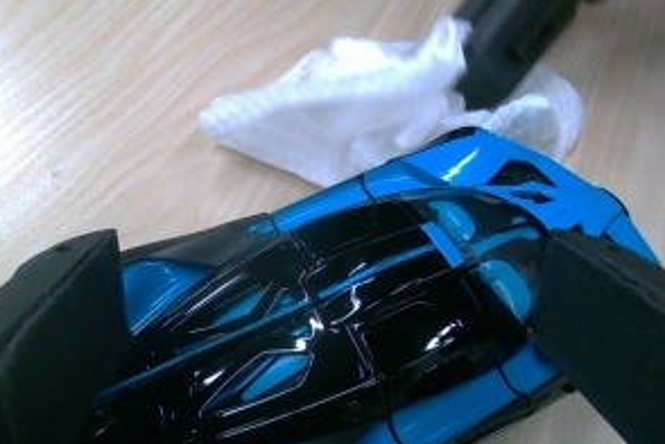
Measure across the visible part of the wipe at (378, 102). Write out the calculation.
Real span ≈ 12.1 cm
Edges: (202, 123), (564, 81)
Apparent span = sqrt((564 - 202)^2 + (123 - 81)^2) = 364 px
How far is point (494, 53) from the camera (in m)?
0.137
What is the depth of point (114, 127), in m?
0.168
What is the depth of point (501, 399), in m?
0.092
